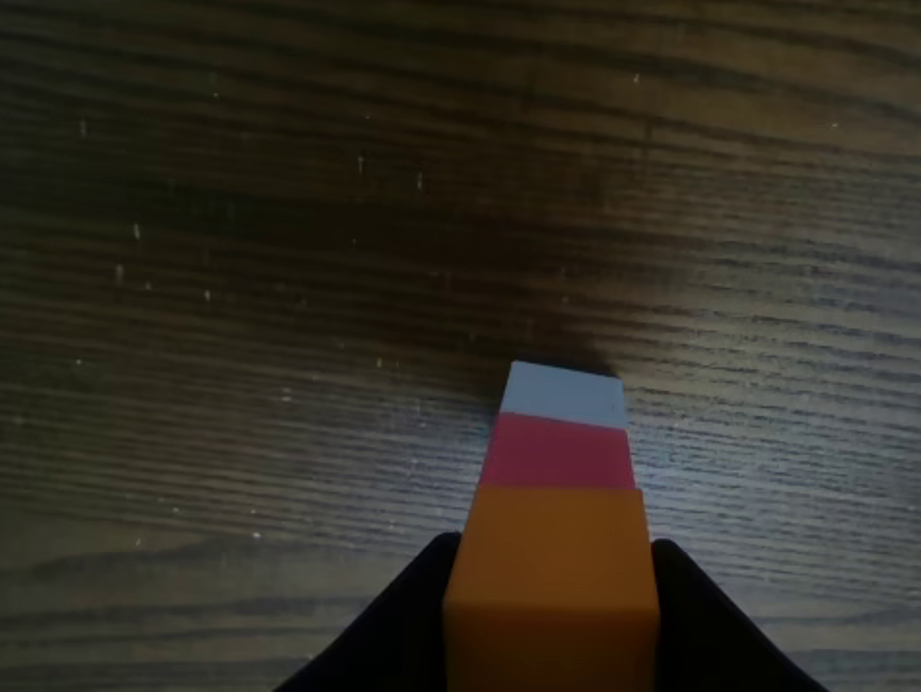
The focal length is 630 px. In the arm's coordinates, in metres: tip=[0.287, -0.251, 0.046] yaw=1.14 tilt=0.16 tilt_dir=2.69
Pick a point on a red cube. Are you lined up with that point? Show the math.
Red cube: pixel (560, 453)
Going straight down, the gripper lands at: (550, 575)
Gap right in the picture ≈ 0.001 m
Gap up in the picture ≈ 0.010 m
Picture right, in the arm's axes = (cos(yaw), sin(yaw)) = (cos(1.14), sin(1.14)) = (0.418, 0.909)
Picture up, in the arm's axes = (-sin(yaw), cos(yaw)) = (-0.909, 0.418)
Move = gap right × picture right + gap up × picture up = 0.001 × (0.418, 0.909) + 0.010 × (-0.909, 0.418) = (-0.009, 0.005) m
Target = tip + move = (0.287, -0.251) + (-0.009, 0.005) = (0.278, -0.246) m
Distance to move = √((-0.009)² + 0.005²) = 0.010 m
Lined up (within 0.02 m)? 0.010 < 0.02, so yes
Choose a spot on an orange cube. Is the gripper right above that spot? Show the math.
Orange cube: pixel (548, 599)
Going straight down, the gripper lands at: (550, 575)
Gap right in the picture ≈ 0.000 m
Gap up in the picture ≈ 0.010 m (measured parallel to the ground, though from here the point appears below the landing spot)
Picture right, in the arm's axes = (cos(yaw), sin(yaw)) = (cos(1.14), sin(1.14)) = (0.418, 0.909)
Picture up, in the arm's axes = (-sin(yaw), cos(yaw)) = (-0.909, 0.418)
Move = gap right × picture right + gap up × picture up = 0.000 × (0.418, 0.909) + 0.010 × (-0.909, 0.418) = (-0.009, 0.004) m
Target = tip + move = (0.287, -0.251) + (-0.009, 0.004) = (0.278, -0.247) m
Distance to move = √((-0.009)² + 0.004²) = 0.010 m
Lined up (within 0.02 m)? 0.010 < 0.02, so yes
